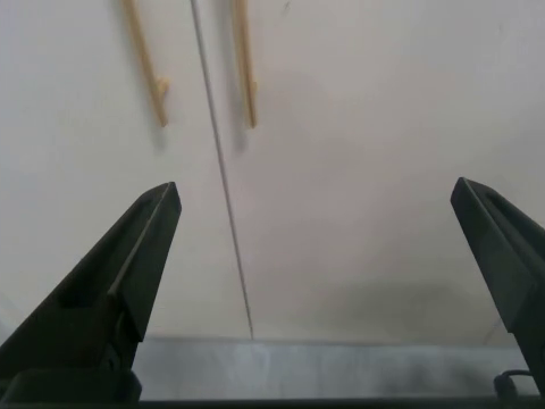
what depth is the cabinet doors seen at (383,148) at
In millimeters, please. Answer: Depth: 362 millimeters.
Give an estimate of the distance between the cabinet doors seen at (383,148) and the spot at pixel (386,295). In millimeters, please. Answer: Estimated: 286 millimeters.
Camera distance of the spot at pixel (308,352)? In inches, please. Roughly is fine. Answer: Looks like 31 inches.
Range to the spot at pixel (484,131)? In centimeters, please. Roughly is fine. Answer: Its depth is about 34 centimeters.
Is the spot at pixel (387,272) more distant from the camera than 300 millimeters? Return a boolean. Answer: True
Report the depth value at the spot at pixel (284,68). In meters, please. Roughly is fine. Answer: That's 0.31 meters.
